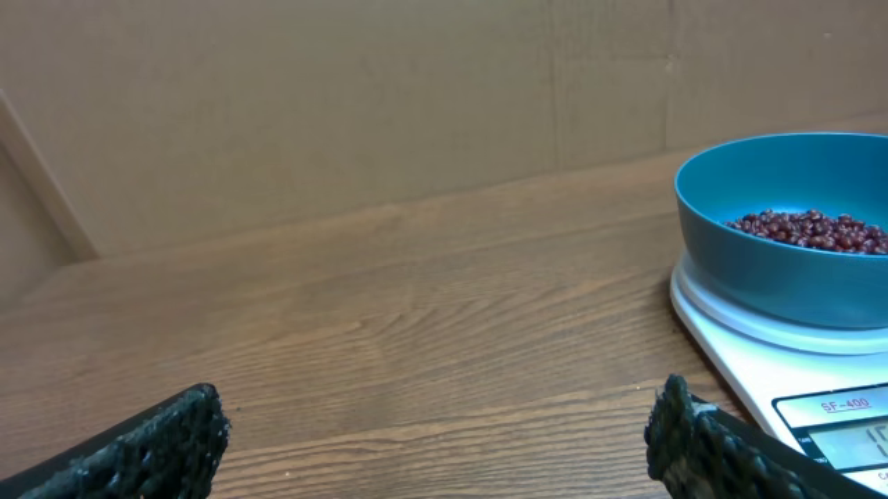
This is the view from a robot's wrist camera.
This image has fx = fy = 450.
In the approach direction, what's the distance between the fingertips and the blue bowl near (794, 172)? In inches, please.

10.2 inches

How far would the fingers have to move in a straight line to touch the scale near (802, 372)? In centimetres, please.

26.4 centimetres

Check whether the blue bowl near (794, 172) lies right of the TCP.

Yes

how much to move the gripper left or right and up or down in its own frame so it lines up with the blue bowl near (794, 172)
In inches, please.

Right 10.4 inches and down 0.9 inches

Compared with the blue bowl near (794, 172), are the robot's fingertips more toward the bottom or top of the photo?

Bottom

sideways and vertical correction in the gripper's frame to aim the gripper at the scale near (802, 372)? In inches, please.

Right 8.1 inches and down 4.1 inches

